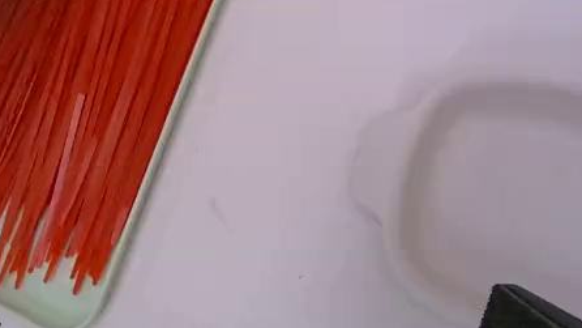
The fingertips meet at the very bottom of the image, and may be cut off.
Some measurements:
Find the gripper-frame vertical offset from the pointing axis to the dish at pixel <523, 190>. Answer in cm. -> Move the gripper 9.2 centimeters down.
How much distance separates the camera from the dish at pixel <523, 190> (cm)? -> 30.4 centimeters.
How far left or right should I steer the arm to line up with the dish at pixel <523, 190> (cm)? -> Close to 16.9 centimeters right.
